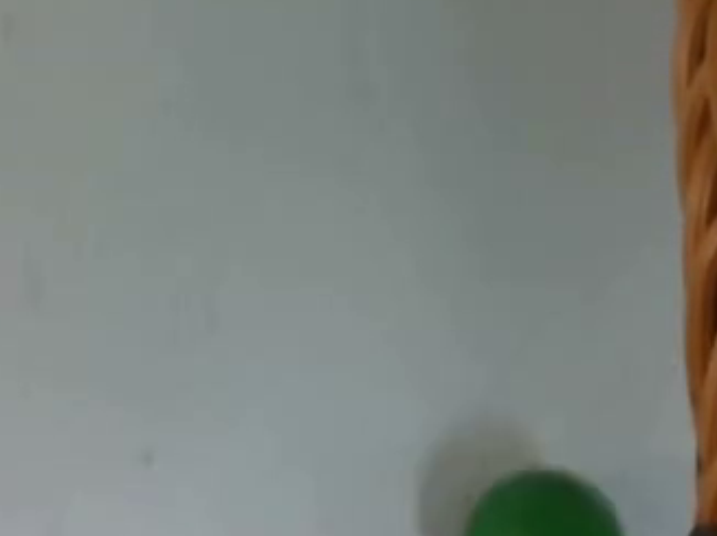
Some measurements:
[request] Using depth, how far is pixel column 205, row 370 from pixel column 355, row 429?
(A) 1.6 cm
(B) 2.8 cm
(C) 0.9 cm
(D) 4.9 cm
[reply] D
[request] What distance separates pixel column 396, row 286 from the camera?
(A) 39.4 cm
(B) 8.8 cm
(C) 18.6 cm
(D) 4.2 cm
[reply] A
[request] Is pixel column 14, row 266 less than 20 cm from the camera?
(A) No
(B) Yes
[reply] A
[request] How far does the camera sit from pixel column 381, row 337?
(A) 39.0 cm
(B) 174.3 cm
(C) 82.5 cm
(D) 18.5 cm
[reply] A
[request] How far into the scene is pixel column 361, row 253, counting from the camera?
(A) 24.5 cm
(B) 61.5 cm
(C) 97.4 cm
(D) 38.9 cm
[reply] D
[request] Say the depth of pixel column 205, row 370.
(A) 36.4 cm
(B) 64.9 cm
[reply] A
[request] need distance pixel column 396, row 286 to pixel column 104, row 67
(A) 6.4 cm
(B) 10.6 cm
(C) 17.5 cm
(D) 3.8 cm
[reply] B
